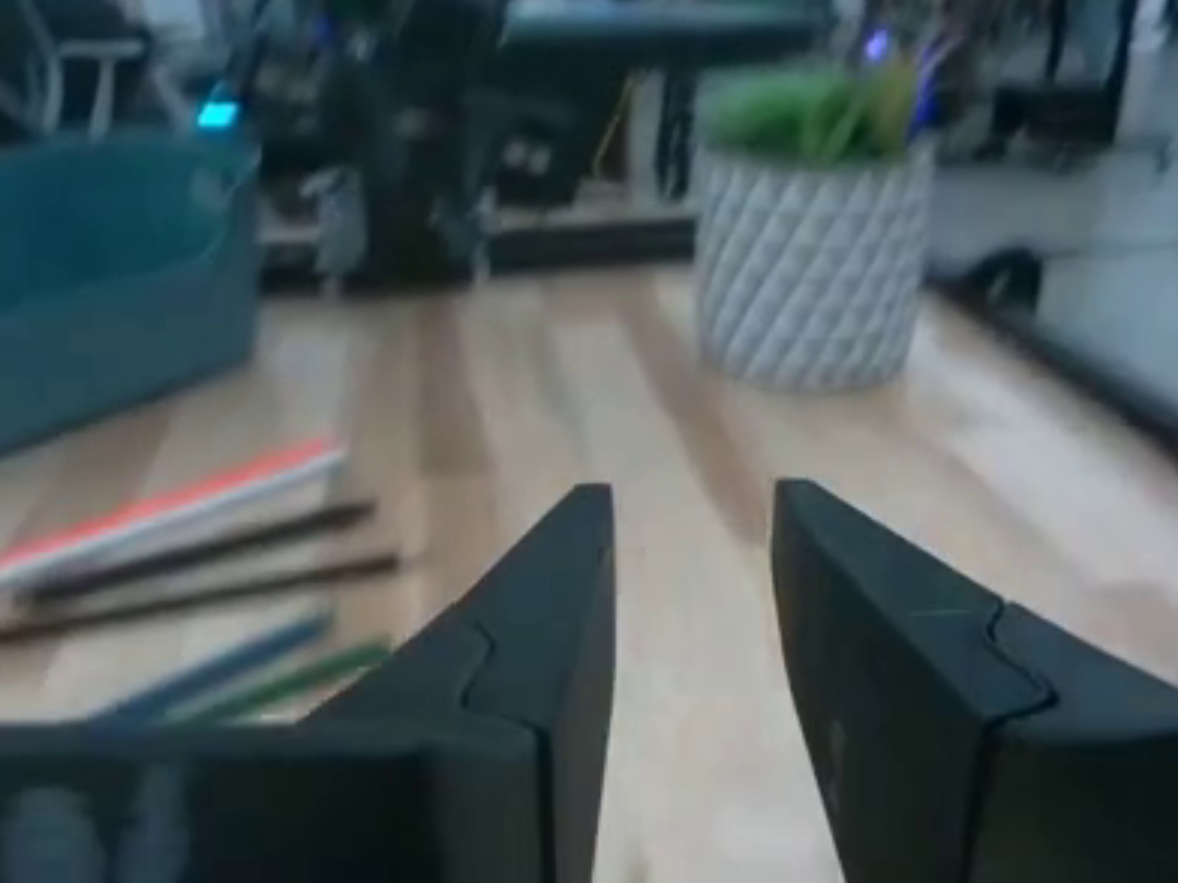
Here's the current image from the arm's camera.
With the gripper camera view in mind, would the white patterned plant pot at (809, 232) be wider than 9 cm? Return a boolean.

true

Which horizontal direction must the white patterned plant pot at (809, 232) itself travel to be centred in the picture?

left

